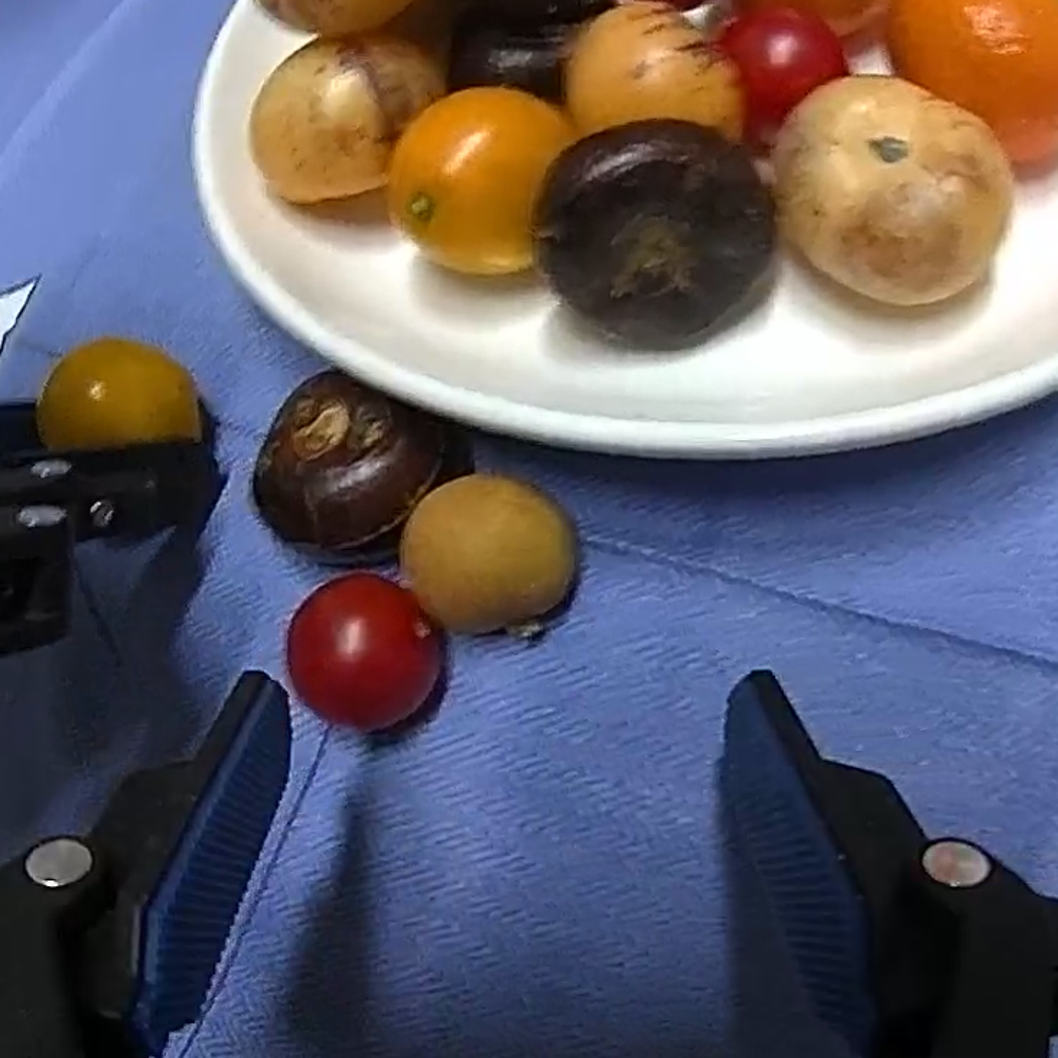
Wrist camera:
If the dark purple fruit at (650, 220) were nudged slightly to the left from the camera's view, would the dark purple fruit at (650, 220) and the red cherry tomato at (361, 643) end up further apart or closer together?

closer together

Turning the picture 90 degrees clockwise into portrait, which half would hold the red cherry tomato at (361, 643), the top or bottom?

top

